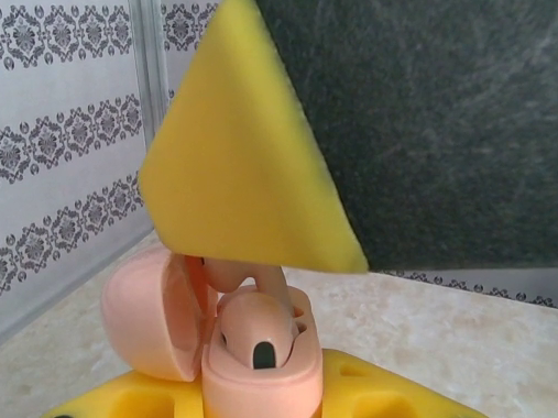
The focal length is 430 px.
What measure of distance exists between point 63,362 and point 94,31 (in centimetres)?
45.7

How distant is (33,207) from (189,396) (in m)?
0.587

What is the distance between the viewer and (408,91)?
0.144 feet

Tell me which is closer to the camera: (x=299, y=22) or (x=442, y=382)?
(x=299, y=22)

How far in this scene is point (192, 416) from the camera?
0.067 m

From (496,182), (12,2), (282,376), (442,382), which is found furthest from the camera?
(12,2)

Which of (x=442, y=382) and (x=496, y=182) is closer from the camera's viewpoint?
(x=496, y=182)

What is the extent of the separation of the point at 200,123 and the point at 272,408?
0.044 meters

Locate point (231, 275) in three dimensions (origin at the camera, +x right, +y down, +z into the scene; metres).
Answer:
(-0.009, 0.012, 0.081)

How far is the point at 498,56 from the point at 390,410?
59mm

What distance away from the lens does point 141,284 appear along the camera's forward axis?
70mm

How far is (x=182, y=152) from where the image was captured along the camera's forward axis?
0.060 metres

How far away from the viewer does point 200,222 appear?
0.063 meters

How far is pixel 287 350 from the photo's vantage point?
0.238ft

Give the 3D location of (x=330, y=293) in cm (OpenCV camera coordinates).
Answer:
(7.2, 11.9, 61.2)

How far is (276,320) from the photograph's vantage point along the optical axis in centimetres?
7.4

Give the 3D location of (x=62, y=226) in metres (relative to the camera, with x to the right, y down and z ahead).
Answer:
(-0.316, 0.025, 0.616)

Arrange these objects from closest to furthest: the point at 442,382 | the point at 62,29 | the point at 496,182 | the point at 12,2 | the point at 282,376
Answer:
the point at 496,182 → the point at 282,376 → the point at 442,382 → the point at 12,2 → the point at 62,29

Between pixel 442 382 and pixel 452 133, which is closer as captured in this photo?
pixel 452 133

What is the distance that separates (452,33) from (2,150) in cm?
59.2

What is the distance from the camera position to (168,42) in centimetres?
70.9

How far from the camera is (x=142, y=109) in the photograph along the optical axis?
0.745m

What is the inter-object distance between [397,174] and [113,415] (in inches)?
2.31
